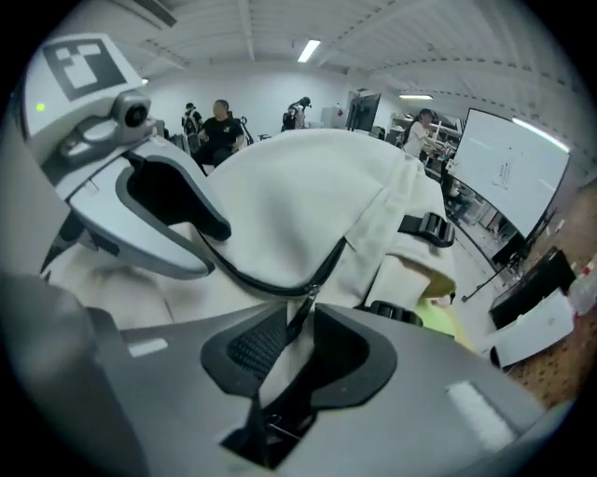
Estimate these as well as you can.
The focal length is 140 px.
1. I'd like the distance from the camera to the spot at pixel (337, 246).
I'd say 118 mm.
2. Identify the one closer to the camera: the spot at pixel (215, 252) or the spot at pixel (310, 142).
Closer: the spot at pixel (215, 252)
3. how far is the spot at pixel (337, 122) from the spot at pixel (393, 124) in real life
Roughly 2044 mm.
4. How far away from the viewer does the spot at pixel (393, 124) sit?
3274 mm from the camera.
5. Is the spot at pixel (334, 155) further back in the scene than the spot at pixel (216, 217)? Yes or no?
Yes.
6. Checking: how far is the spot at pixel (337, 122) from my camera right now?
It's roughly 3043 mm from the lens.
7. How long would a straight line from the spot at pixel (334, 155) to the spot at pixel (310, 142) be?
roughly 47 mm
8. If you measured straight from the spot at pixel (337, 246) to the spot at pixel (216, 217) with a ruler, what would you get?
It comes to 105 mm.
